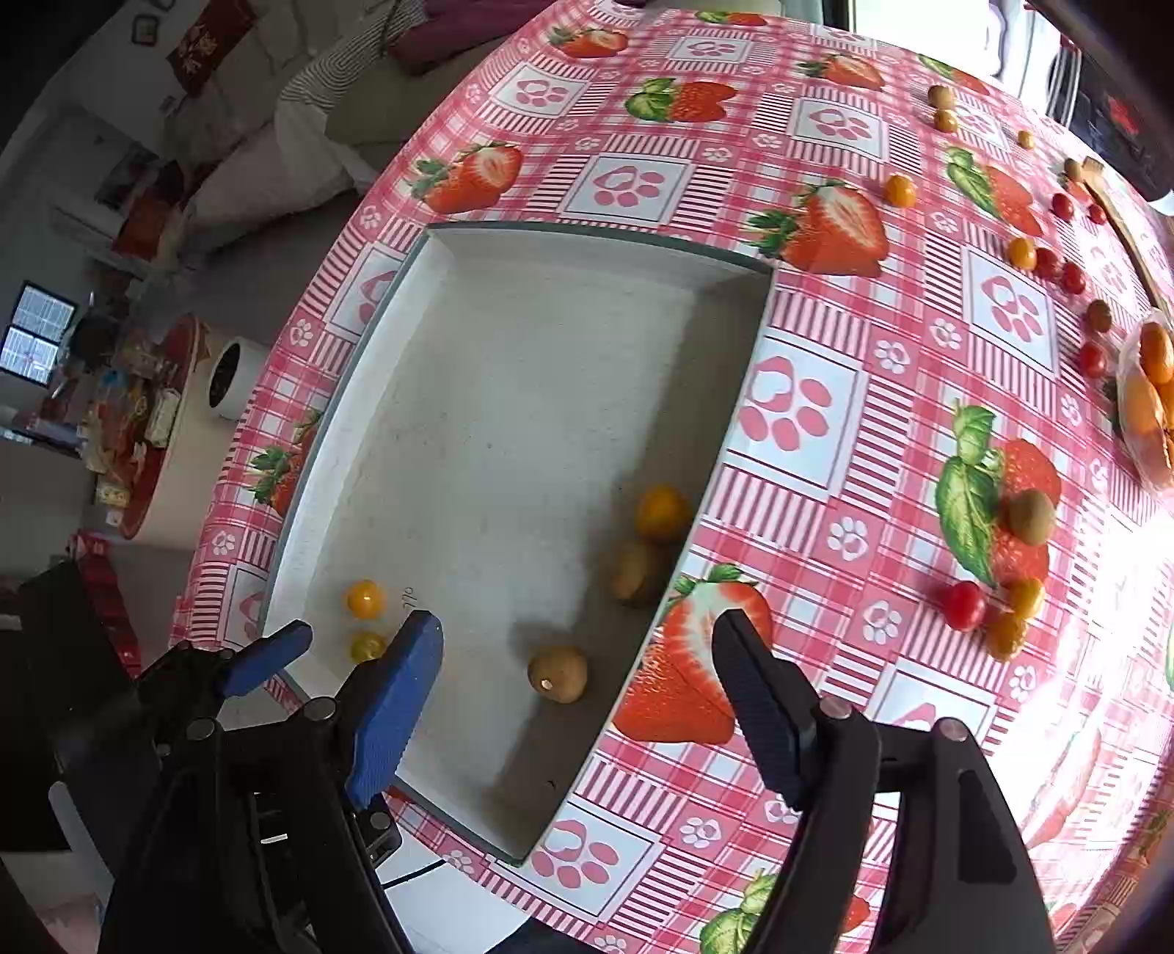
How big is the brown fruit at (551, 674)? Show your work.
Physical size: about 2.6 cm
Opposite edges: (527, 674), (588, 674)
Size in pixels = 588 - 527 = 61 px
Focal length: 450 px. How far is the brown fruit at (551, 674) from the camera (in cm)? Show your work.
Distance = focal length * physical size / size in pixels = 450 * 2.6 / 61 = 19.2 cm
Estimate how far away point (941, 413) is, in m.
0.160
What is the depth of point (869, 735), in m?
0.060
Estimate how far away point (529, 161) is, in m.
0.270
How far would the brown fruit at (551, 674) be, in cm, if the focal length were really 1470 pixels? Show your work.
Distance = focal length * physical size / size in pixels = 1470 * 2.6 / 61 = 62.7 cm
